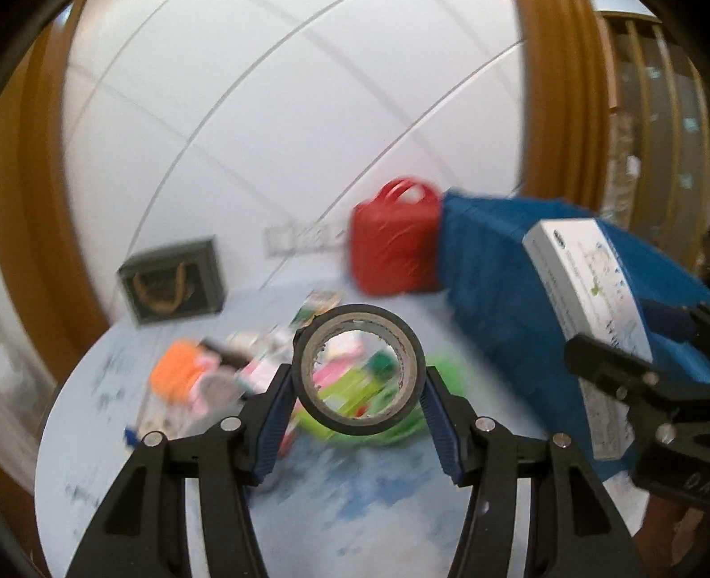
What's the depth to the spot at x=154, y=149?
Looks like 49.6 cm.
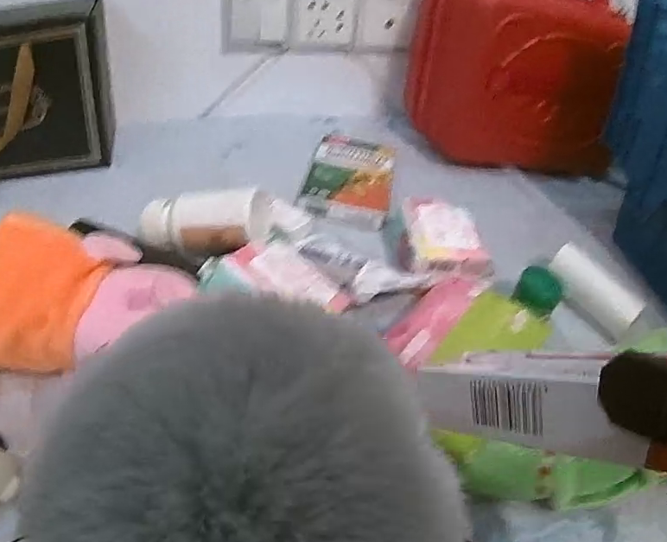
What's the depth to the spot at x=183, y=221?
Looks like 40.6 cm.
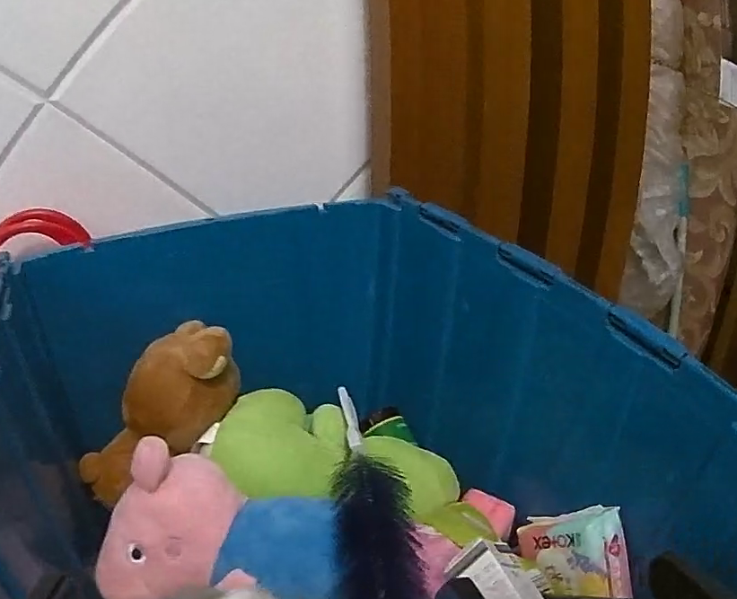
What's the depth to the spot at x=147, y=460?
Looks like 31.4 cm.
